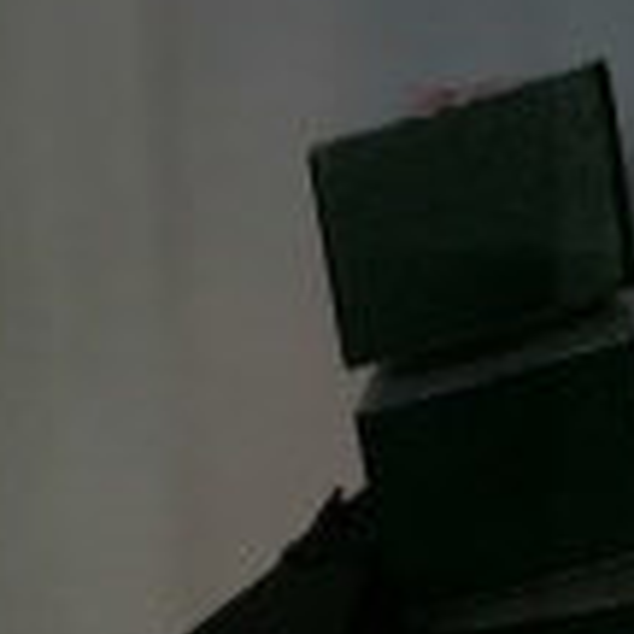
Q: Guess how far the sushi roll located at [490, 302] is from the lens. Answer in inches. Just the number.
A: 3.8
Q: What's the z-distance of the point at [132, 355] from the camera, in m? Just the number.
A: 0.190
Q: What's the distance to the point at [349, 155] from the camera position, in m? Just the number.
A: 0.099
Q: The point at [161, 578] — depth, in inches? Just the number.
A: 7.6
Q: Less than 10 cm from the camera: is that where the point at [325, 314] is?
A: nope
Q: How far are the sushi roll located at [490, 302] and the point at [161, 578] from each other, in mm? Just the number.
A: 116
